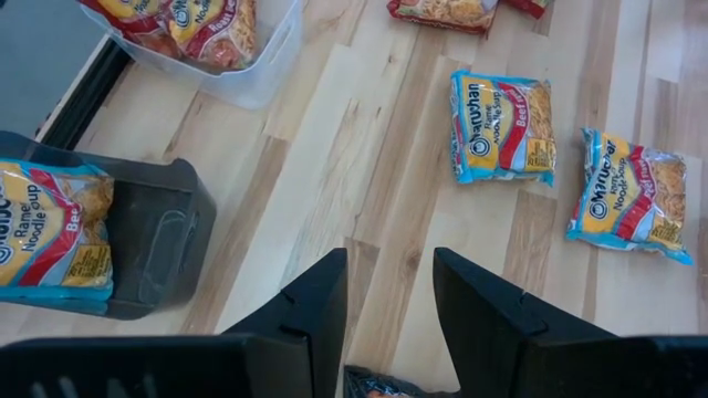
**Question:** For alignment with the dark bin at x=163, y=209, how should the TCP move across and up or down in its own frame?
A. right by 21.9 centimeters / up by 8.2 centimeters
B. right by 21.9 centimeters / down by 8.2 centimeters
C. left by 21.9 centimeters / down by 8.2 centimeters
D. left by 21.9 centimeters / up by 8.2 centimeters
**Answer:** C

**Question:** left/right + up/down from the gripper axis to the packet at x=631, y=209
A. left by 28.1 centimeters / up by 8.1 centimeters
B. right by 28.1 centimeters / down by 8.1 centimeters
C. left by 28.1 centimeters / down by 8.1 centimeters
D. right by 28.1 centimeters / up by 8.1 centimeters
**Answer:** B

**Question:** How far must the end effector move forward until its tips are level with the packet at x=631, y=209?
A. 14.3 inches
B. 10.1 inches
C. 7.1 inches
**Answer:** B

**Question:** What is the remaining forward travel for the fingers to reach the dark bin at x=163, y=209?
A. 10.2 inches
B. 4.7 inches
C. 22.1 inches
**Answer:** A

